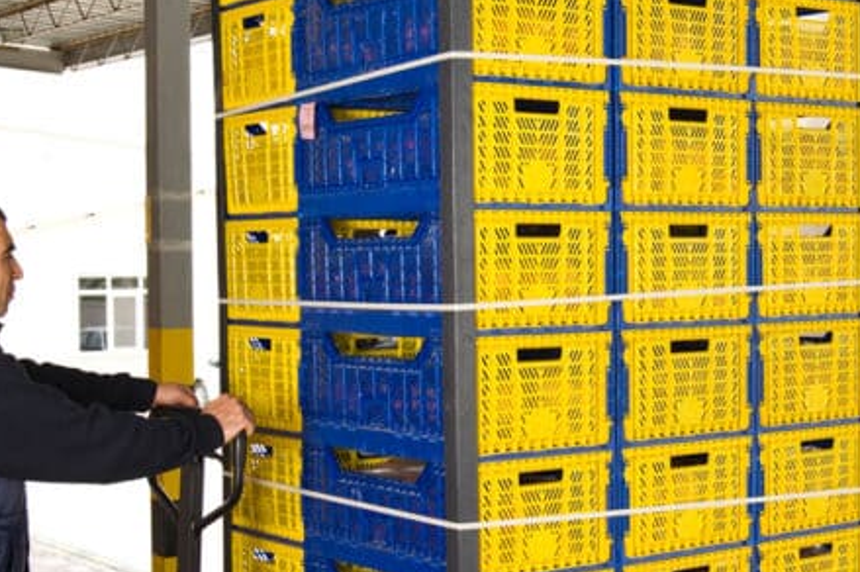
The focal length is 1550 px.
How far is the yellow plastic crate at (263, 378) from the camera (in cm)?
521.1
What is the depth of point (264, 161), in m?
5.219
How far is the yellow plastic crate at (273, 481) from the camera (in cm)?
519.5
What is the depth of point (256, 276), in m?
5.246
